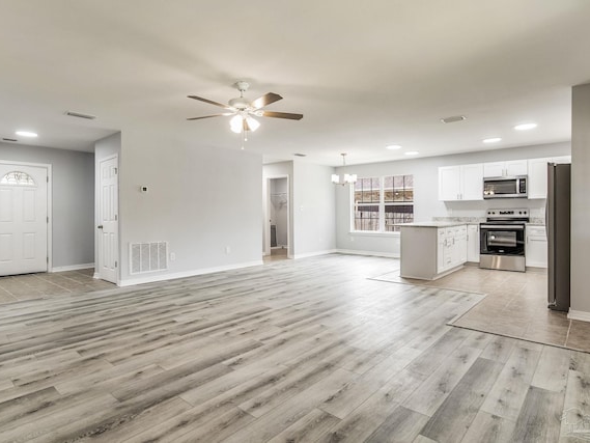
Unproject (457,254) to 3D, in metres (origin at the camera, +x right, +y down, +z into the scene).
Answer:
(3.20, 0.65, 6.91)

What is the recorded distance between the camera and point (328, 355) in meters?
2.84

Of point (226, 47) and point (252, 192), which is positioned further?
point (252, 192)

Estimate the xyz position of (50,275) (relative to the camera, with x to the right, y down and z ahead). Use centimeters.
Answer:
(-469, 103, 651)

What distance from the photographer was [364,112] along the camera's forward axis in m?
4.61

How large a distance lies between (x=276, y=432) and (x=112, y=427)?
0.90 metres

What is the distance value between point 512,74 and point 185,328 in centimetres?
409

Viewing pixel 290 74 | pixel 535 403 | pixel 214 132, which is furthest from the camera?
pixel 214 132

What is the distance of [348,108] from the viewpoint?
4414mm

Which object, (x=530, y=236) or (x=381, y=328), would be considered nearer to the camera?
(x=381, y=328)

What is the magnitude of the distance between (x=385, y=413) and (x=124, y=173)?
507cm

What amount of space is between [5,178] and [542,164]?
10228 mm

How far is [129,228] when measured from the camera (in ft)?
18.1

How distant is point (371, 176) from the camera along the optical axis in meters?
9.52

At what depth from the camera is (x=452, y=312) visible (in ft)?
13.2

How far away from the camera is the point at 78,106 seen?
4.20 metres

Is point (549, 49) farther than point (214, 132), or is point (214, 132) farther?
point (214, 132)

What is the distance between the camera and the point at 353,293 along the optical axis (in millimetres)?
5000

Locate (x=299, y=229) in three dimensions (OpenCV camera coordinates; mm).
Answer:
(103, 212, 8873)

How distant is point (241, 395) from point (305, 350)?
2.80ft

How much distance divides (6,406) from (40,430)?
46 cm

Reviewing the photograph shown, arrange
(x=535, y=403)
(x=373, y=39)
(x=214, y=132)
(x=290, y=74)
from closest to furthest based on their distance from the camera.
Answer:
1. (x=535, y=403)
2. (x=373, y=39)
3. (x=290, y=74)
4. (x=214, y=132)

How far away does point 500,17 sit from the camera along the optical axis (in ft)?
7.84
